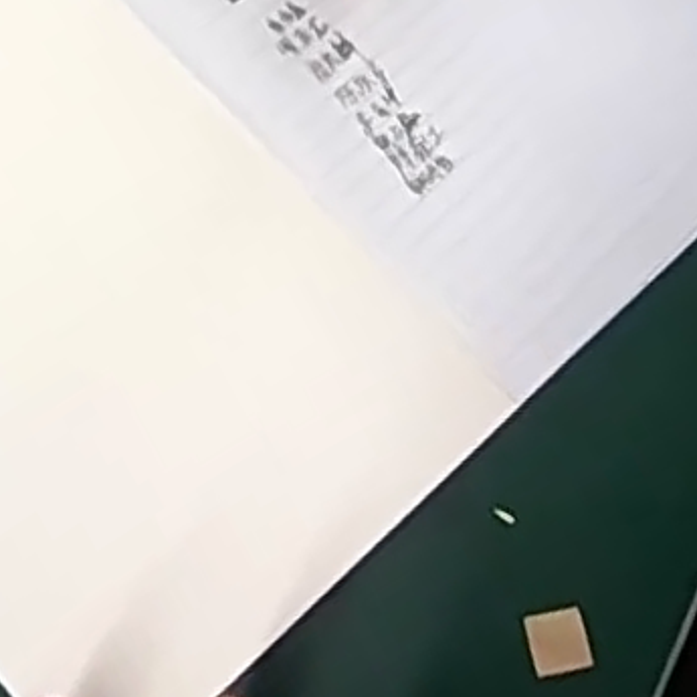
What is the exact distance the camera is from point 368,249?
13.81 inches

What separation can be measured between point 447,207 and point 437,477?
7.6cm

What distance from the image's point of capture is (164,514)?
0.342 meters

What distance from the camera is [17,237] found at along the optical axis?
1.206 feet

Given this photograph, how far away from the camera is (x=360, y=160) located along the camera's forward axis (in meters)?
0.355

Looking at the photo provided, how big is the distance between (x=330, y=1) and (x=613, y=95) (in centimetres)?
8.8

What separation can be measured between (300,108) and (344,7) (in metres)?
0.035

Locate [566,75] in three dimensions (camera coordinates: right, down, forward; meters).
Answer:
(0.064, -0.080, 0.363)

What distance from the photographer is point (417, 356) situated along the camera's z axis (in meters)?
0.352

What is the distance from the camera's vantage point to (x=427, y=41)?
36.3cm

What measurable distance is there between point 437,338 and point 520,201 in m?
0.047

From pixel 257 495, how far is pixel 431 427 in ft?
0.169

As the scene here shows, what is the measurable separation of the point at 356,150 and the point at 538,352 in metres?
0.077

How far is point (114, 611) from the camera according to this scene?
0.330 m

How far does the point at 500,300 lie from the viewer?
351 millimetres

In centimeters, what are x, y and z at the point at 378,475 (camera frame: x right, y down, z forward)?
(0.8, 3.5, 34.6)

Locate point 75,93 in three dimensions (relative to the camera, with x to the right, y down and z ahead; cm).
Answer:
(-8.9, -8.3, 39.6)

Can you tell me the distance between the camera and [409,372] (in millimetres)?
352
